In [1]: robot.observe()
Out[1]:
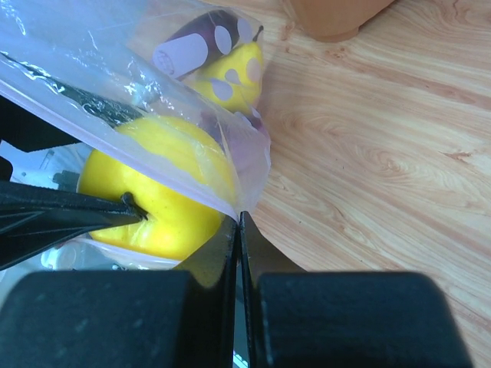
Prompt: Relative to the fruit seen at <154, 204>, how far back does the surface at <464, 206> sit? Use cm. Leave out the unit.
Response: 17.2

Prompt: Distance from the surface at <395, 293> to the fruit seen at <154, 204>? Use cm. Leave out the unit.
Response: 11.4

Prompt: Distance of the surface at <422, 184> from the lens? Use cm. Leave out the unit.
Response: 32.3

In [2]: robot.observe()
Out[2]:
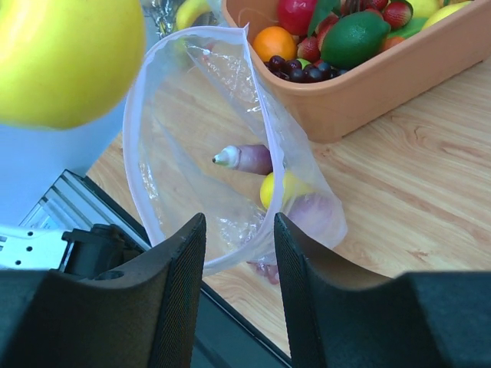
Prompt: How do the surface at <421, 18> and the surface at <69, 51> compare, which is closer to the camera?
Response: surface at <69, 51>

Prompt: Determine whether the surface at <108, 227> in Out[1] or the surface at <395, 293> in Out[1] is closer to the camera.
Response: surface at <395, 293> in Out[1]

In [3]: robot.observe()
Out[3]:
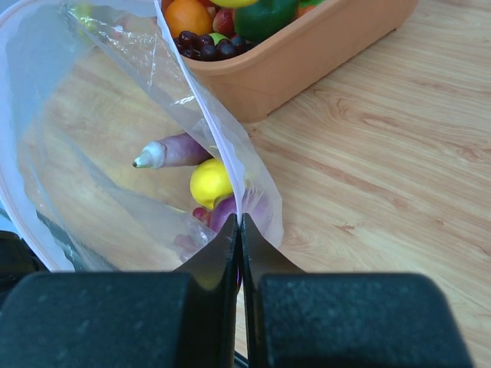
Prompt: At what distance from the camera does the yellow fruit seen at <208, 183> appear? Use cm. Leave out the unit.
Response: 37.3

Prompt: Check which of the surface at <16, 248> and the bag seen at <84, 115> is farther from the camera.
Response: bag seen at <84, 115>

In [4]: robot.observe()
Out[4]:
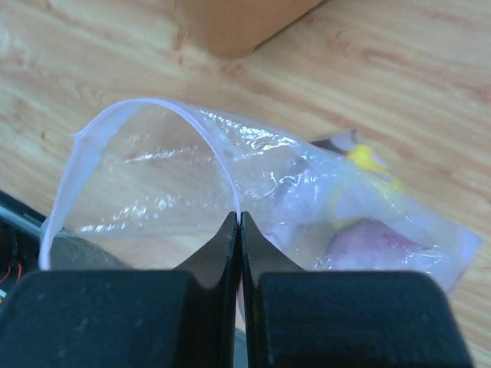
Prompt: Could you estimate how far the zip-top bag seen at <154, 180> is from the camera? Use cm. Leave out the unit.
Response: 36.3

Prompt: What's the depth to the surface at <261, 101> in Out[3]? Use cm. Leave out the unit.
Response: 39.4

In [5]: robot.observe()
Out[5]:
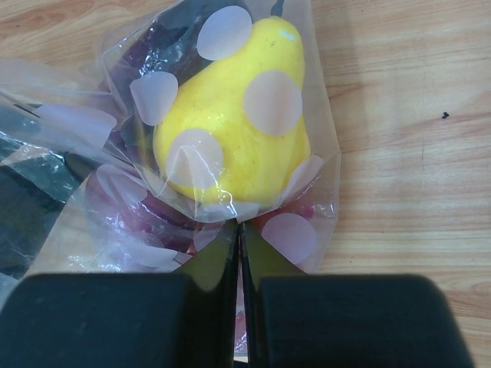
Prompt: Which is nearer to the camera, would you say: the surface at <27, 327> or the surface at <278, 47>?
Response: surface at <27, 327>

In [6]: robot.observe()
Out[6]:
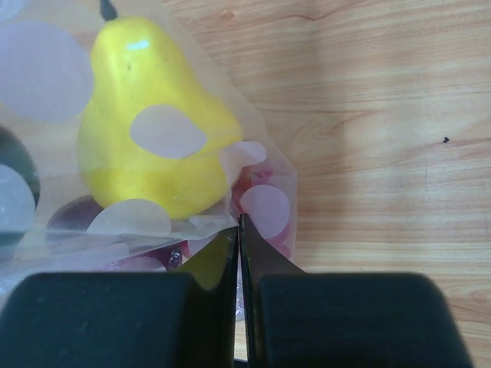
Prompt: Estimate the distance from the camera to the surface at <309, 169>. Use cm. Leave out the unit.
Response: 19.8

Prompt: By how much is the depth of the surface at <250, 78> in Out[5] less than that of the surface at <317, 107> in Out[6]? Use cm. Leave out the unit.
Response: 7.0

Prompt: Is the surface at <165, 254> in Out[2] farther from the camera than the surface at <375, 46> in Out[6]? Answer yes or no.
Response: No.

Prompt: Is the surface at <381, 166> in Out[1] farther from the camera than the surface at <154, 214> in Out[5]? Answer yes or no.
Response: Yes.

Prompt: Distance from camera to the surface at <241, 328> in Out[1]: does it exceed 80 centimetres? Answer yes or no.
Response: No.

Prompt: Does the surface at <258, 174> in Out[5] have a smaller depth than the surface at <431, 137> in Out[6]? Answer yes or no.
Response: Yes.

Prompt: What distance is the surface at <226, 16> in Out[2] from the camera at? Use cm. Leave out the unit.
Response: 41.8

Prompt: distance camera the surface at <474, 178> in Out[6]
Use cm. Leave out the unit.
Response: 16.6

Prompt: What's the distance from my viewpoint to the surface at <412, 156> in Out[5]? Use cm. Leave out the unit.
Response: 15.6

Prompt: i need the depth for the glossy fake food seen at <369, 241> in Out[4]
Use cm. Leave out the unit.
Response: 30.5

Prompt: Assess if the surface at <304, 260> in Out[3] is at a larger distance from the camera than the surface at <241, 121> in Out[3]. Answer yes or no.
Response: No.

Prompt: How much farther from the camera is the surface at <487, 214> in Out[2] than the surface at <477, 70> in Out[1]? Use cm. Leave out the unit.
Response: 4.9

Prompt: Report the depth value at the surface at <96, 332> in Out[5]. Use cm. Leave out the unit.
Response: 3.0

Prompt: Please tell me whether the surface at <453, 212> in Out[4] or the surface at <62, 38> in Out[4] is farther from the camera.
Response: surface at <62, 38> in Out[4]

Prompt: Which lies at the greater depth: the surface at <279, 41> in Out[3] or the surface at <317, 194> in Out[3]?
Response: surface at <317, 194> in Out[3]

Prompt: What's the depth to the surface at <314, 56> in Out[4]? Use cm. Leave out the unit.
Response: 37.0

